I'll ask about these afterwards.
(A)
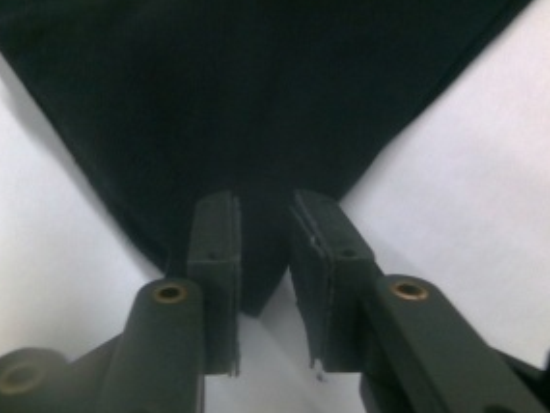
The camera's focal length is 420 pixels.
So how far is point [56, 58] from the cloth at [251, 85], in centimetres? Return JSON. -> {"answer_cm": 8.2}
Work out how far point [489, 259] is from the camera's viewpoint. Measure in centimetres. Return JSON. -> {"answer_cm": 14.2}
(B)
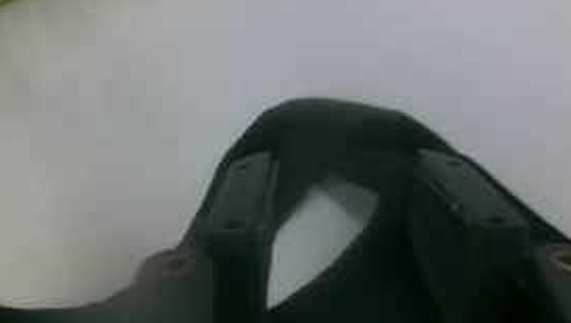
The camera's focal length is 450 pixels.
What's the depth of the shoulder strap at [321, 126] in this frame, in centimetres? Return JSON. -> {"answer_cm": 17.1}
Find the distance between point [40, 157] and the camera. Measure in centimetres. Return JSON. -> {"answer_cm": 18.8}
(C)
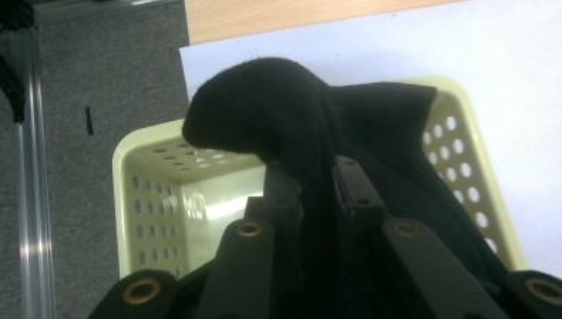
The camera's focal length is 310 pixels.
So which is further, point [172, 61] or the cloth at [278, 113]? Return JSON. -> {"answer": "point [172, 61]"}
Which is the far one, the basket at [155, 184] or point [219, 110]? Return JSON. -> {"answer": "basket at [155, 184]"}
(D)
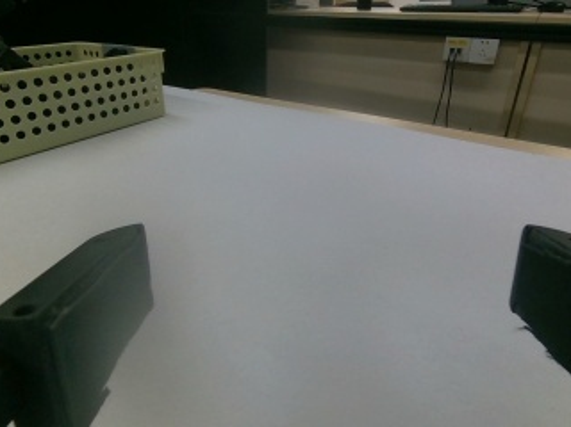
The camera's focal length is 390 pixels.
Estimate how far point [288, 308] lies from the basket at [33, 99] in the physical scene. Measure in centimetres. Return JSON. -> {"answer_cm": 34.7}
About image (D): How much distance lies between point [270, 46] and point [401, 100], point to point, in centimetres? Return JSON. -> {"answer_cm": 63.8}
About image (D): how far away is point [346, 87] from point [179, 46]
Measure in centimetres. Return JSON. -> {"answer_cm": 70.6}
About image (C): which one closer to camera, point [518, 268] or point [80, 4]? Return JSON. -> {"answer": "point [518, 268]"}
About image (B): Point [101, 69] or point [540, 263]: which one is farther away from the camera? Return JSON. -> {"answer": "point [101, 69]"}
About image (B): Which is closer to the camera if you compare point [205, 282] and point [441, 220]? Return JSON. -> {"answer": "point [205, 282]"}
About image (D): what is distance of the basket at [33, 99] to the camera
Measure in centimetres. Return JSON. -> {"answer_cm": 38.4}
